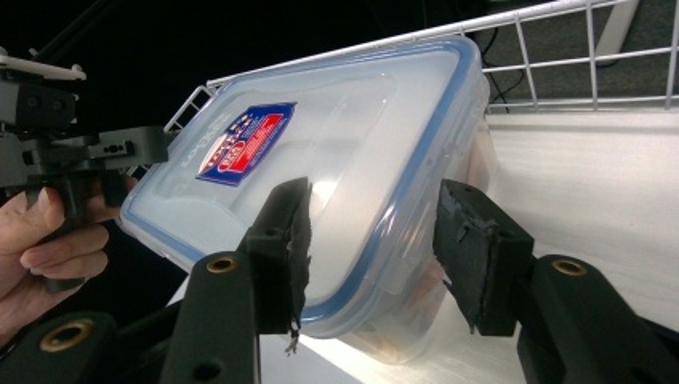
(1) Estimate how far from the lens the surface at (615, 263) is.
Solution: 0.279 meters
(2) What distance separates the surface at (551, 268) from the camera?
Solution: 0.071 meters
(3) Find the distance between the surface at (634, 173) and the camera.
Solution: 0.311 meters
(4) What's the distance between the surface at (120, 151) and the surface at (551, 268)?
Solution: 0.232 meters
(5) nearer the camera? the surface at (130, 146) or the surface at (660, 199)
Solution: the surface at (130, 146)
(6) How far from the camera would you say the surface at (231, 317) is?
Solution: 0.054 meters
